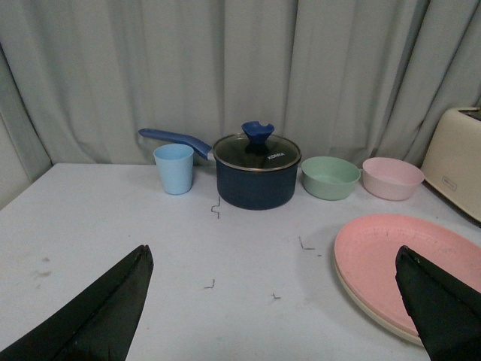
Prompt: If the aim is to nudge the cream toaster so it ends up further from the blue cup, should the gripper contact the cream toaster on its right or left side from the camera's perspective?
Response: Left.

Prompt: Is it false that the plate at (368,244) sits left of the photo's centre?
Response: Yes.

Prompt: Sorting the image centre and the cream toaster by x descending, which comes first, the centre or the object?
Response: The object.

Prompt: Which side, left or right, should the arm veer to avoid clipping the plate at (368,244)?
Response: Left.

